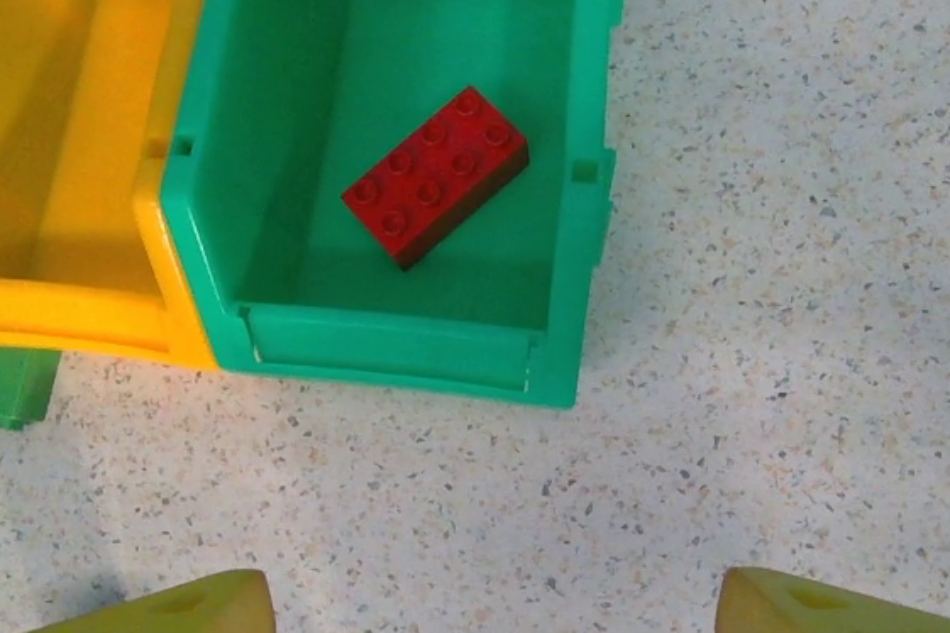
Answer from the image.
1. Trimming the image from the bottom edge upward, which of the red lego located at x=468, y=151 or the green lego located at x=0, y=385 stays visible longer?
the red lego
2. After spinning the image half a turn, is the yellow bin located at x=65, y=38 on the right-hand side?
yes
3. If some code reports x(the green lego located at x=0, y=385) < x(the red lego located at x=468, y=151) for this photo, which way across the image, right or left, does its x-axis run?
right
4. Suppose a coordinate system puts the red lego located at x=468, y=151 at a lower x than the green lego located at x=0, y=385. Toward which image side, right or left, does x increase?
left
